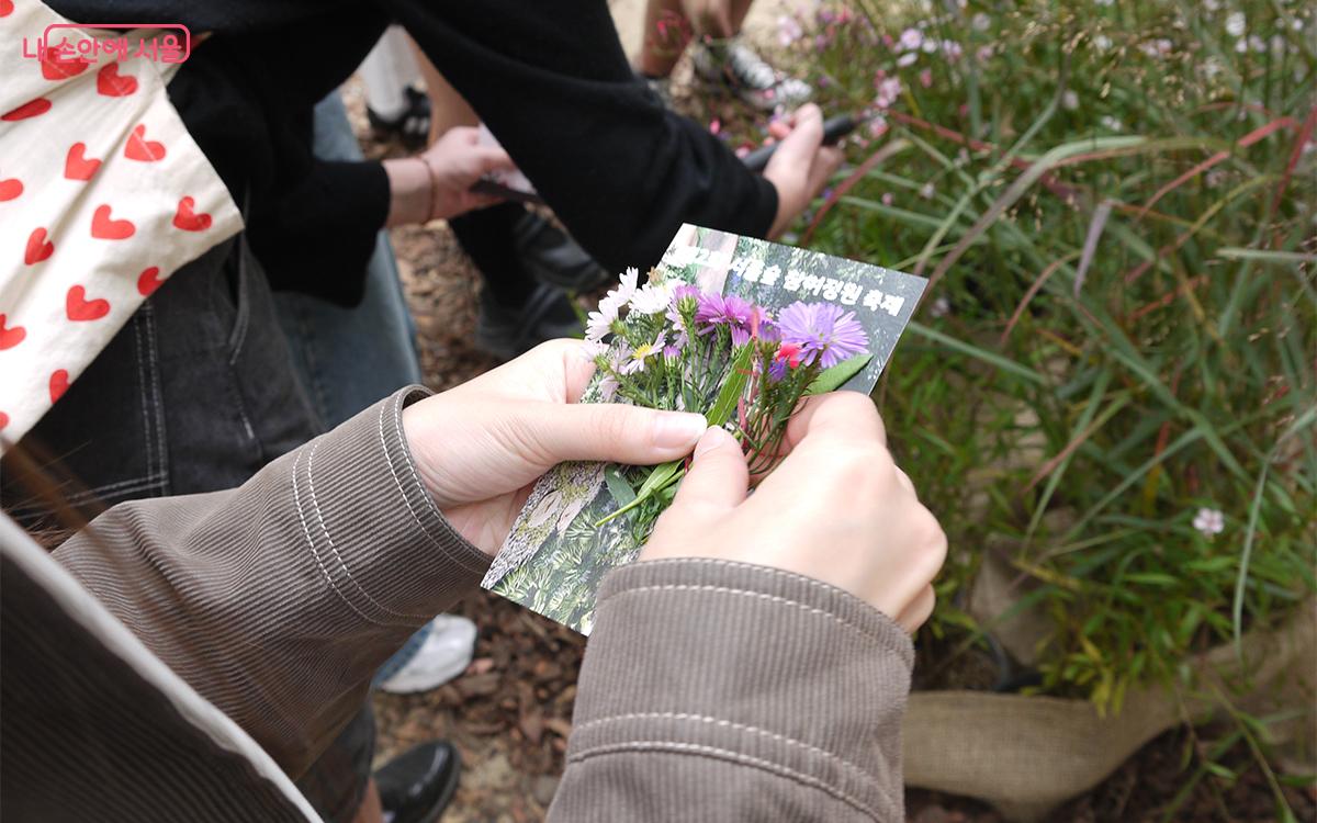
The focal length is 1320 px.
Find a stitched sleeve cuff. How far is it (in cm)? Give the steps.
Pixel: (380, 520)
Endpoints: (337, 428), (424, 620)
Size in pixels = √((424 - 337)² + (620 - 428)²) = 211 px
Real size ≈ 8.2 cm
Distance from the camera = focal length · real size / size in pixels = 1320 · 8.2 / 211 = 51.3 cm
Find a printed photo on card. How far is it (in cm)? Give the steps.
Pixel: (707, 367)
Endpoints: (498, 592), (845, 259)
Size in pixels = √((845 - 498)² + (592 - 259)²) = 481 px
Real size ≈ 18.3 cm
Distance from the camera = focal length · real size / size in pixels = 1320 · 18.3 / 481 = 50.2 cm
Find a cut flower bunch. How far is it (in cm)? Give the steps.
Pixel: (712, 369)
Endpoints: (601, 393), (865, 337)
Size in pixels = √((865 - 601)² + (393 - 337)²) = 270 px
Real size ≈ 10.3 cm
Distance from the camera = focal length · real size / size in pixels = 1320 · 10.3 / 270 = 50.4 cm
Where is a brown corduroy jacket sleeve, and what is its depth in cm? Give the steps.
Pixel: (284, 578)
Endpoints: (131, 626), (450, 531)
Size in pixels = √((450 - 131)² + (626 - 531)²) = 333 px
Real size ≈ 13.0 cm
Distance from the camera = focal length · real size / size in pixels = 1320 · 13.0 / 333 = 51.5 cm
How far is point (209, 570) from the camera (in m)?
0.516
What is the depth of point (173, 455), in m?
0.625
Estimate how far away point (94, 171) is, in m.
0.557
